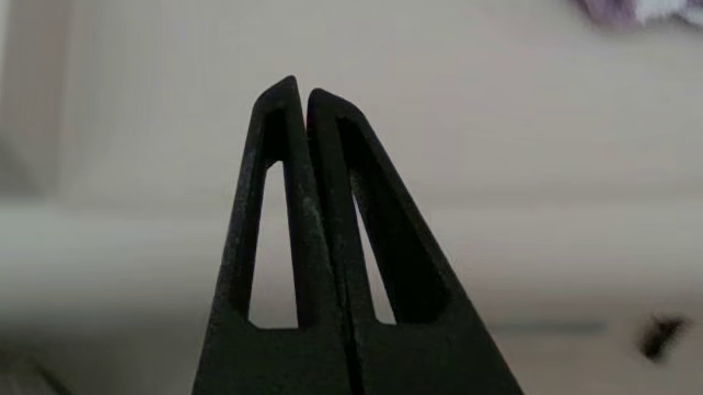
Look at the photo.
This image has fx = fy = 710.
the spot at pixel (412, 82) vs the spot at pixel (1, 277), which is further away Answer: The spot at pixel (412, 82)
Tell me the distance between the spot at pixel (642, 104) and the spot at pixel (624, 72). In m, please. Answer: About 0.014 m
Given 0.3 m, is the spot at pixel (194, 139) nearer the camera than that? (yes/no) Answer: Yes
